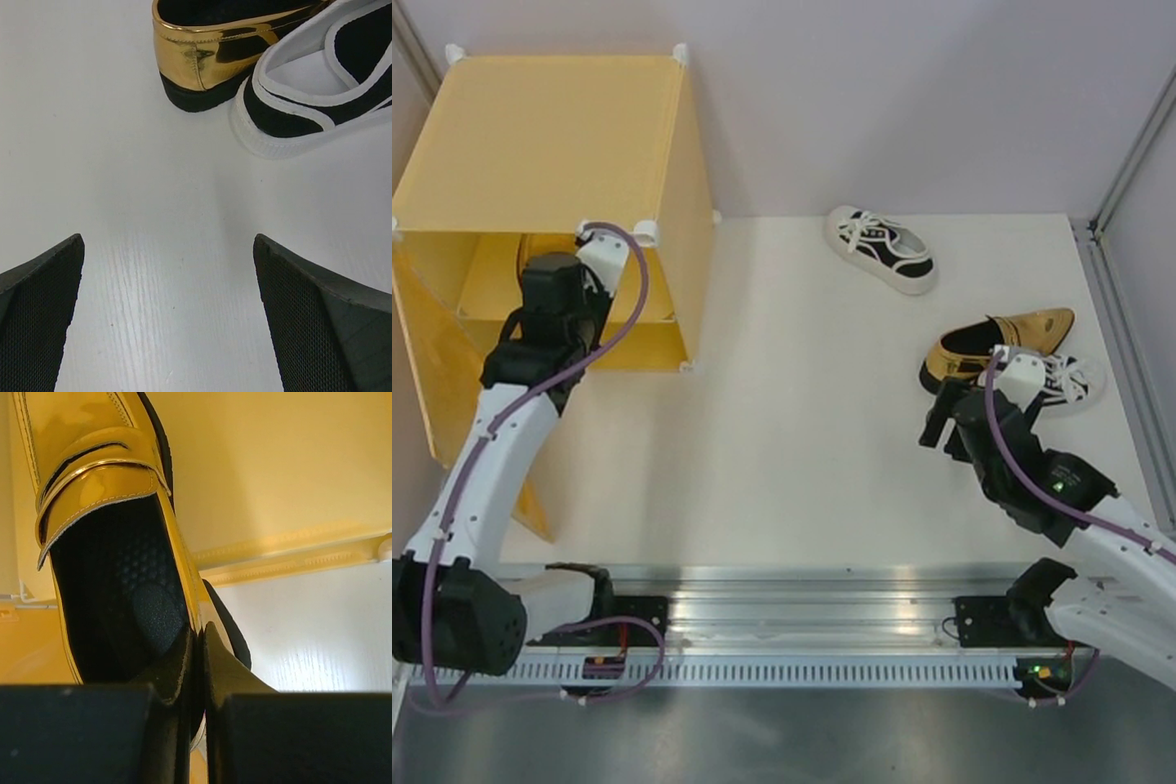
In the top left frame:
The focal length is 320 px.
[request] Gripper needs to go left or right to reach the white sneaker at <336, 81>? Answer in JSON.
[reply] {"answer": "right"}
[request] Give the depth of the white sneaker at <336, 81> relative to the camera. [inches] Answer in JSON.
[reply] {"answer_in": 9.9}
